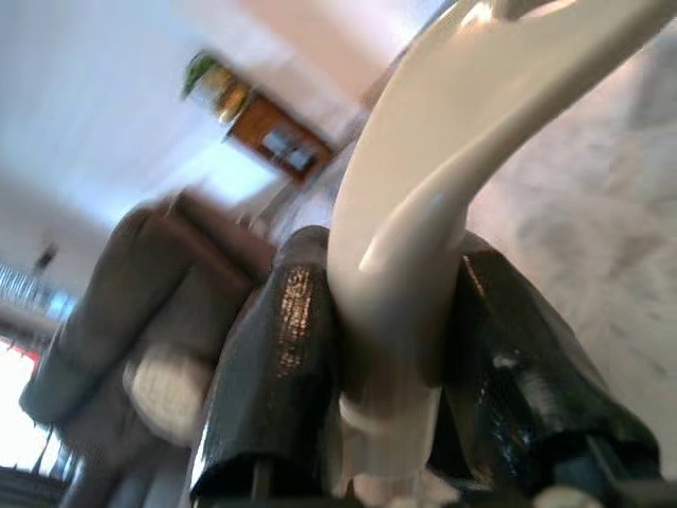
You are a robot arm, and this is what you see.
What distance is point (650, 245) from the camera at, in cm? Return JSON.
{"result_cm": 90.5}

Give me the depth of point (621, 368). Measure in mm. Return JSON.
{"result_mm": 858}

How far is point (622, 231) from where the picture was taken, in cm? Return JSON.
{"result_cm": 96.3}

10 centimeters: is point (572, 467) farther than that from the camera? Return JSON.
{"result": false}

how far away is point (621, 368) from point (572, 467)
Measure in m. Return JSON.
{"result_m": 0.970}

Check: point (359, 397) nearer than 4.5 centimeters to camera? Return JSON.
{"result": false}

